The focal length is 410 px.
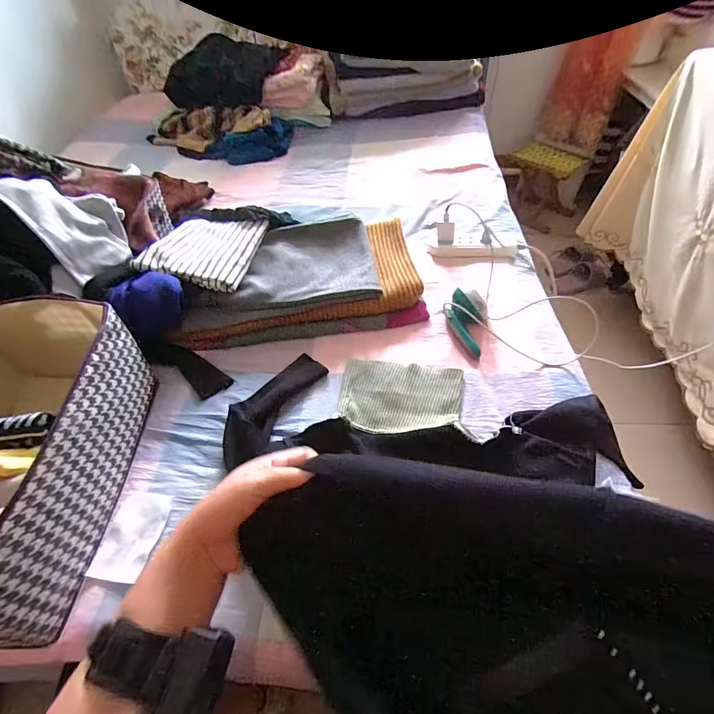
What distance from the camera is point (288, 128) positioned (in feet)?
4.60

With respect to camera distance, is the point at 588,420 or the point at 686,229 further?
the point at 686,229

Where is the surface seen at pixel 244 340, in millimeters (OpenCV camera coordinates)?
(-206, -30, 748)

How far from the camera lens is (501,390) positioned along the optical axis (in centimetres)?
67.4

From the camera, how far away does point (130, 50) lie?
159.1 cm

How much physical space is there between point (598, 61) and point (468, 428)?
5.814 ft

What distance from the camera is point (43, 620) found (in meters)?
0.47

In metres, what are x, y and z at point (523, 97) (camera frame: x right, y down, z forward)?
(0.708, -1.107, 1.742)

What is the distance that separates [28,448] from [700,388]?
137.1 centimetres

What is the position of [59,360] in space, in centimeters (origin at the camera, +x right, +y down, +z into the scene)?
(-55.9, 0.7, 76.9)

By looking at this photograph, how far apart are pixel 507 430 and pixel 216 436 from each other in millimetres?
445

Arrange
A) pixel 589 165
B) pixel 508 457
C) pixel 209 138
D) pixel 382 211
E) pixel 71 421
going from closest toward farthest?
pixel 71 421, pixel 508 457, pixel 382 211, pixel 209 138, pixel 589 165

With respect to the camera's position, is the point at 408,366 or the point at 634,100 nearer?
the point at 408,366

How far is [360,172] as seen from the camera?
1.24m

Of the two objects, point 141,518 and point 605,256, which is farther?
point 605,256

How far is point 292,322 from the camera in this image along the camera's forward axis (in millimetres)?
770

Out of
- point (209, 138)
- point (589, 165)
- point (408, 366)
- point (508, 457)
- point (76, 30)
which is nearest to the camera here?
point (508, 457)

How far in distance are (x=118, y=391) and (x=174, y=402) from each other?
3.97 inches

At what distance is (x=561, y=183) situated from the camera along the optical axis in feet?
5.81

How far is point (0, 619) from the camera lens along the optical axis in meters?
0.42

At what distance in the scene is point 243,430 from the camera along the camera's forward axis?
63.0 cm

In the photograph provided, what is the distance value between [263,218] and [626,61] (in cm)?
169.4

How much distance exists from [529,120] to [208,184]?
4.712 feet
